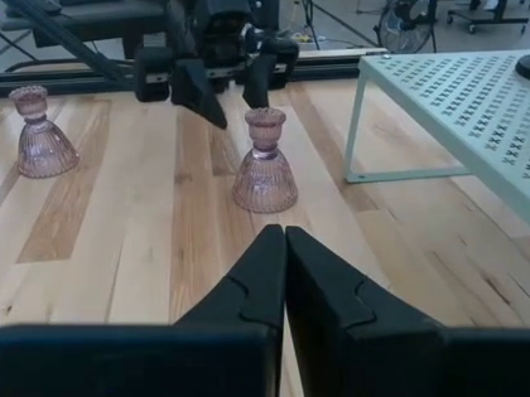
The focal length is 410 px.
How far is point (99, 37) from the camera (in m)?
0.93
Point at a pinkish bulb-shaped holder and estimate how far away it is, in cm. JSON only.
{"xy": [47, 153], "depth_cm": 46.3}
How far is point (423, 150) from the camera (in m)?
0.51
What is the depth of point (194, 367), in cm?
3.5
